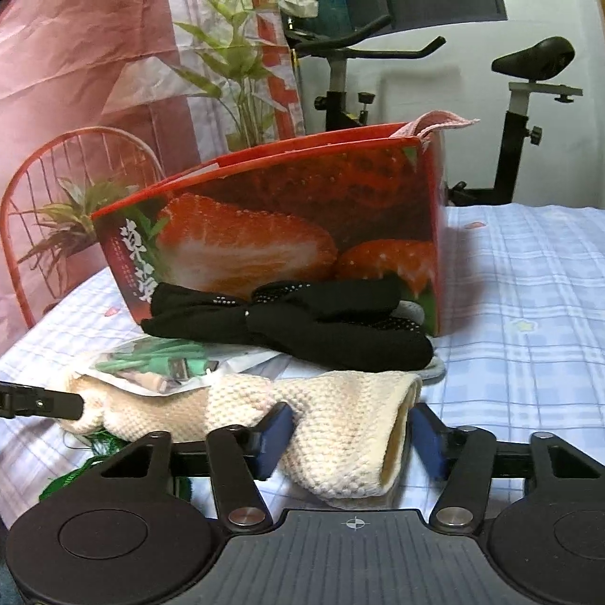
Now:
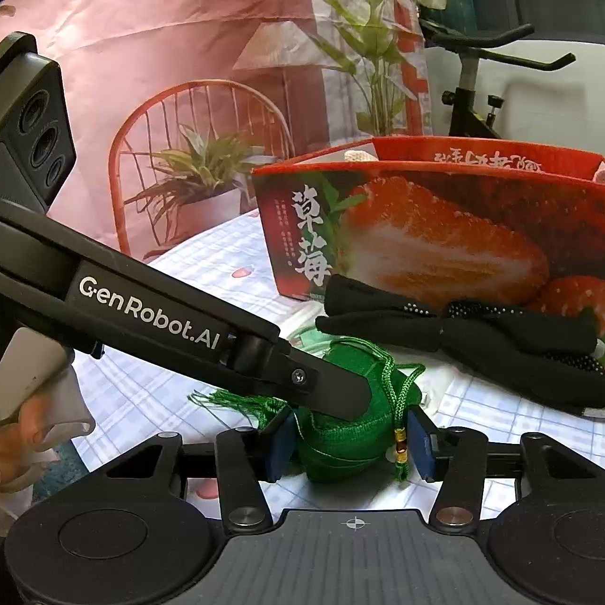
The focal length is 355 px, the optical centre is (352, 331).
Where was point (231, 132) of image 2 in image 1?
[106, 177]
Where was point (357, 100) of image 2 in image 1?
[225, 122]
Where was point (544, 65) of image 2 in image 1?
[415, 53]
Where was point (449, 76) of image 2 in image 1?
[323, 82]
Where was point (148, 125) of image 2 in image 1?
[29, 184]
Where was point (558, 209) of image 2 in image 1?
[324, 181]
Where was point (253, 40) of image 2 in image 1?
[119, 82]
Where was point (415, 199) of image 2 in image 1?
[203, 209]
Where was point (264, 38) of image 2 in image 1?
[129, 77]
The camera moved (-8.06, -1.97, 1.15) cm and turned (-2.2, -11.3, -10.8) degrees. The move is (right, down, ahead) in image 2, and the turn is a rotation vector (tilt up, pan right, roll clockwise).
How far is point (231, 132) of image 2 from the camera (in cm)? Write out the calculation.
Same point in image 1: (106, 177)
Lens distortion: too large to triangulate
Depth: about 61.3 cm
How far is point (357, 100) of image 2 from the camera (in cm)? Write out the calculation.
Same point in image 1: (225, 122)
Lens distortion: too large to triangulate
Depth: about 76.5 cm
